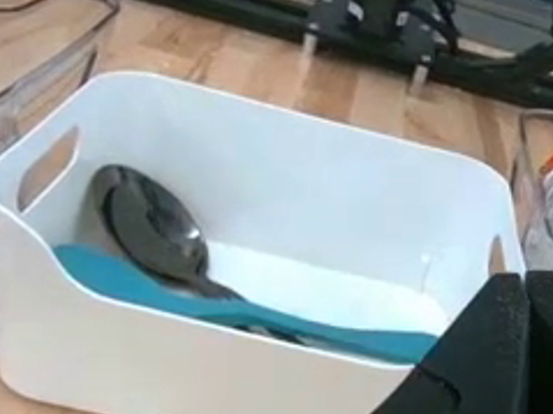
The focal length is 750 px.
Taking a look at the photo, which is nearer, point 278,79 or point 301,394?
point 301,394

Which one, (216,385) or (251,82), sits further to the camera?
(251,82)

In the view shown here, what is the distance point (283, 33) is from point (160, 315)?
1.705ft

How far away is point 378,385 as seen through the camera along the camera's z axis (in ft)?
0.903

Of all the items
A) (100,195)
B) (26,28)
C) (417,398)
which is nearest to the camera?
(417,398)

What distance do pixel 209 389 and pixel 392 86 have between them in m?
0.467

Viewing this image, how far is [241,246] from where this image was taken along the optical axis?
0.416 m

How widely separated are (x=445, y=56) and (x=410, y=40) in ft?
0.125

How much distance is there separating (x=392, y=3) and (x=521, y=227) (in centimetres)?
43.8

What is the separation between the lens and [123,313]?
0.278 meters

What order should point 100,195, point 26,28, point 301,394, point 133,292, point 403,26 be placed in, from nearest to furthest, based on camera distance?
point 301,394 < point 133,292 < point 100,195 < point 26,28 < point 403,26

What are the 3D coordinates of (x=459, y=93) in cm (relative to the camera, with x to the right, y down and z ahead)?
(17.9, -11.2, 72.2)

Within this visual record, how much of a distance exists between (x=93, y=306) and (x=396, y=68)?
0.514 m

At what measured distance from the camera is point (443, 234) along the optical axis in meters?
0.388

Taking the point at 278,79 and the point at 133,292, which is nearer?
the point at 133,292

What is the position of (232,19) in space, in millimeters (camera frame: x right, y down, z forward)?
(-40, -182, 752)

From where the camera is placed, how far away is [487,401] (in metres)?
0.065

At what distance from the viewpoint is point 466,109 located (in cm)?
68.9

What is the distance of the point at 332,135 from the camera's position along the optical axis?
0.378m

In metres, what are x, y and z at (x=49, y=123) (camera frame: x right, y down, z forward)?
(-0.087, -0.034, 0.327)

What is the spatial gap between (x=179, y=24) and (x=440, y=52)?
25.0 cm

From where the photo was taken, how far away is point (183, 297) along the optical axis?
0.353 meters

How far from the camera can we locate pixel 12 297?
0.289m
